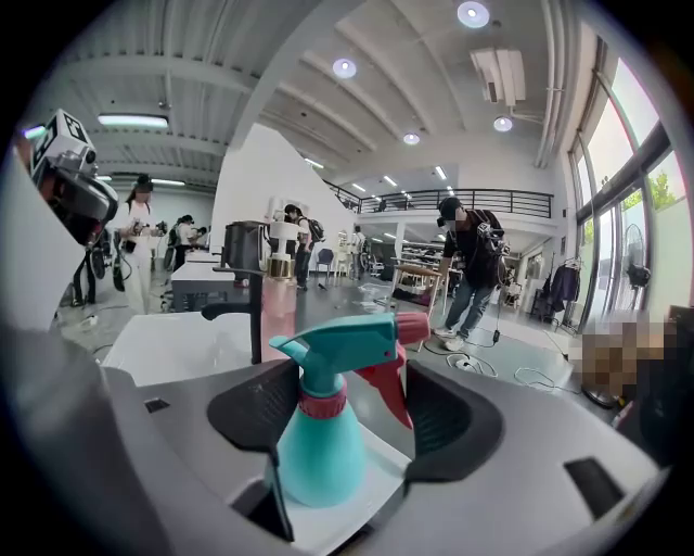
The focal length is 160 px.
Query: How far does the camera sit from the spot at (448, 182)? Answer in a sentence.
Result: From the viewpoint of this photo, the spot at (448, 182) is 239.0 inches away.
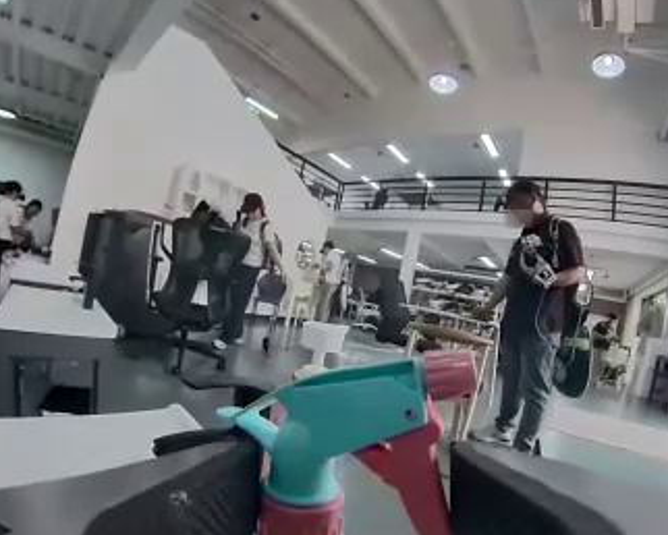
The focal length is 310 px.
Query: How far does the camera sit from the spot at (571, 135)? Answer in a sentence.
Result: From the viewpoint of this photo, the spot at (571, 135) is 204.8 inches away.
